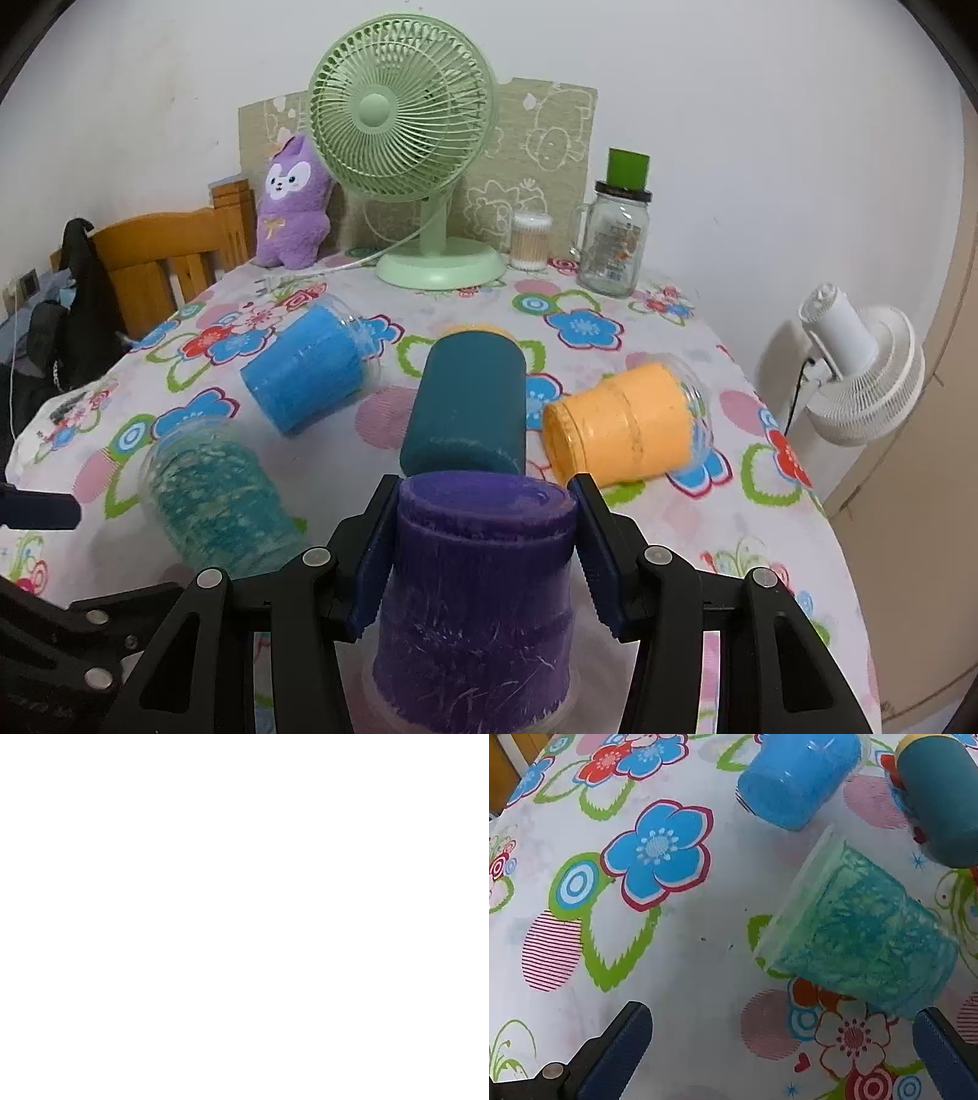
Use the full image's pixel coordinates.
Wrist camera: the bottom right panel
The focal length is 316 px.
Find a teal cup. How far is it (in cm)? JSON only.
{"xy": [859, 937], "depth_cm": 11.8}
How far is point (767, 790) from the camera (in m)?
0.19
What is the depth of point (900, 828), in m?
0.22
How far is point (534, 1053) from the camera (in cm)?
13.9
